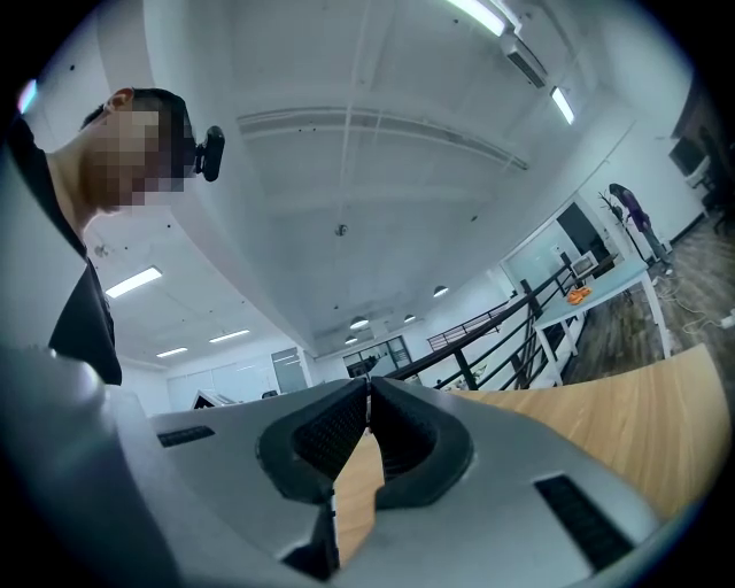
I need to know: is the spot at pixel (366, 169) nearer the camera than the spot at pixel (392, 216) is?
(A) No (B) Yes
(B)
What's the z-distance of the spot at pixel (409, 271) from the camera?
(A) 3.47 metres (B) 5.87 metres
(B)
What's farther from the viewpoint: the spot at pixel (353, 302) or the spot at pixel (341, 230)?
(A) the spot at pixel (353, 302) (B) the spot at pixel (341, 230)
(A)
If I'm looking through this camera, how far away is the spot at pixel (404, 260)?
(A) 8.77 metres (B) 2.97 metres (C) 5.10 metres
(C)
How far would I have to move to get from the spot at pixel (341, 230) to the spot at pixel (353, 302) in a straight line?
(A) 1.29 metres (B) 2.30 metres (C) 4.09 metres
(C)
